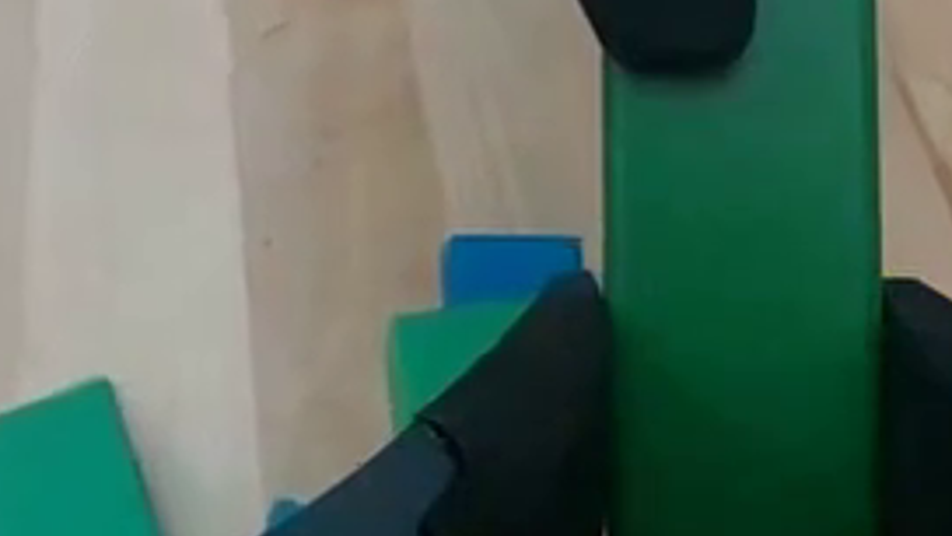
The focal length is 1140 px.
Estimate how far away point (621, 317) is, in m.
0.10
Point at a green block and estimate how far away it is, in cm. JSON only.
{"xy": [740, 148], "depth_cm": 9.6}
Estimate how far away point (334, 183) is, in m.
0.28
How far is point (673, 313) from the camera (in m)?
0.10
